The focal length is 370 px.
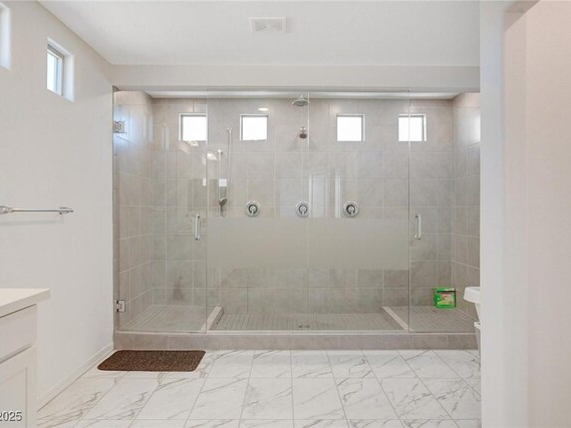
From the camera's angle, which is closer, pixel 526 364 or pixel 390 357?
pixel 526 364

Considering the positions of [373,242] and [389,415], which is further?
[373,242]

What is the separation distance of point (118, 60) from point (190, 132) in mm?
878

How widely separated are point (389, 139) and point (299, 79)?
0.98 metres

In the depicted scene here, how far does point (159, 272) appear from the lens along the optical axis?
383 cm

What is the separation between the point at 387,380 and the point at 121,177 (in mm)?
2815

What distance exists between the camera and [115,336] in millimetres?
3322

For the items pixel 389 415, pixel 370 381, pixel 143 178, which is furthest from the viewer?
pixel 143 178

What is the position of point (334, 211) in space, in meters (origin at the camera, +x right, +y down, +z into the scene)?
(0.44, -0.02, 3.37)

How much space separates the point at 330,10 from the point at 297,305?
2410 mm

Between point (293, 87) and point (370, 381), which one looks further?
point (293, 87)

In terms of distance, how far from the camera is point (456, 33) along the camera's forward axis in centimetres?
268

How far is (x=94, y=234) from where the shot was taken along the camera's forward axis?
303 cm

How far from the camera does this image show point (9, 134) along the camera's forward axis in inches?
80.2

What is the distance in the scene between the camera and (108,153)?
10.6 feet

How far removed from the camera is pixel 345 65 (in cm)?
327

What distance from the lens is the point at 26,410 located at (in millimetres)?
1122

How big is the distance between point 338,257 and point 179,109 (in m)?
2.13

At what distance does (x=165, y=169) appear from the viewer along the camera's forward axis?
3.77 meters

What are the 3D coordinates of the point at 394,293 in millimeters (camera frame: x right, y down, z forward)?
(1032, 748, 3530)

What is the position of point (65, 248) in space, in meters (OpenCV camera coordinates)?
(-1.53, 0.24, 2.60)

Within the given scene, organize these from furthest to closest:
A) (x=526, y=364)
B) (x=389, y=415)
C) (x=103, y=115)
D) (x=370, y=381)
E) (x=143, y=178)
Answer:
1. (x=143, y=178)
2. (x=103, y=115)
3. (x=370, y=381)
4. (x=389, y=415)
5. (x=526, y=364)

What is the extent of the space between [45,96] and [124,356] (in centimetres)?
209
